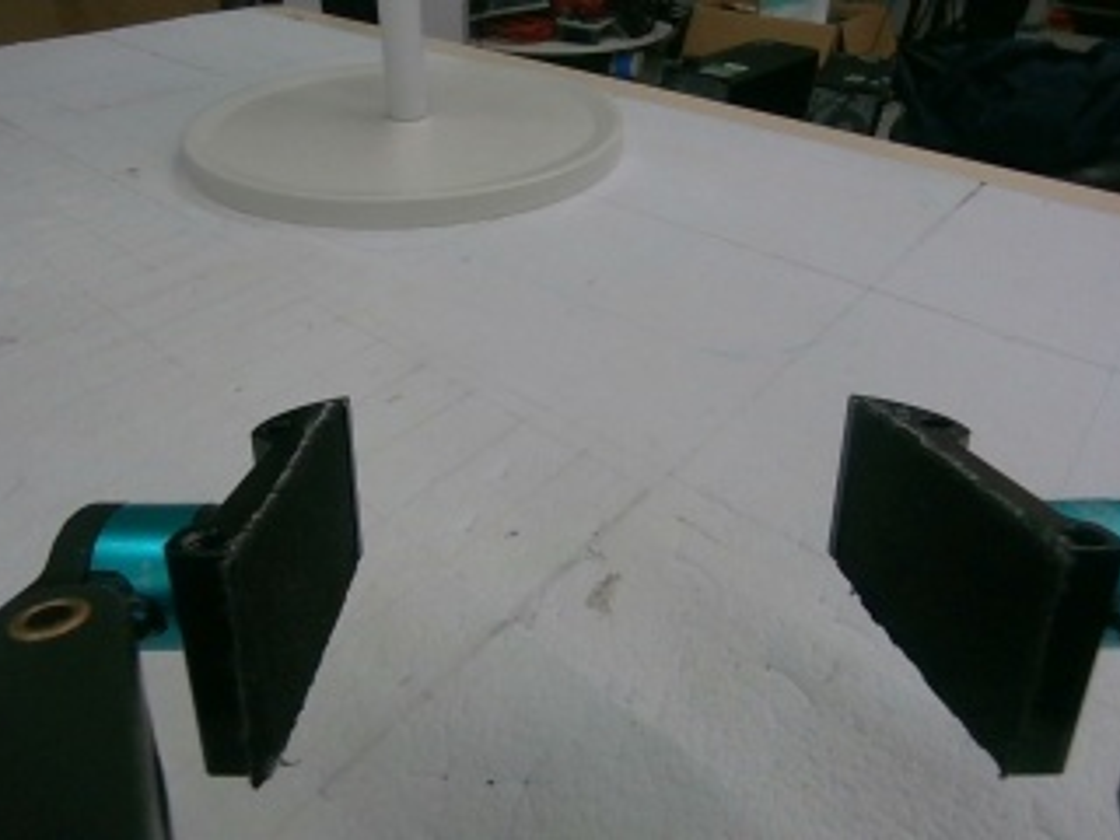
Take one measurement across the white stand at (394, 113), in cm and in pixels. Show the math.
True size ≈ 20.4 cm
Edges: (204, 113), (617, 113)
Apparent size = 617 - 204 = 413 px
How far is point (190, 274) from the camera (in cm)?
26.6
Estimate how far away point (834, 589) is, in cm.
15.4
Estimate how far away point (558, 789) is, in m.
0.122
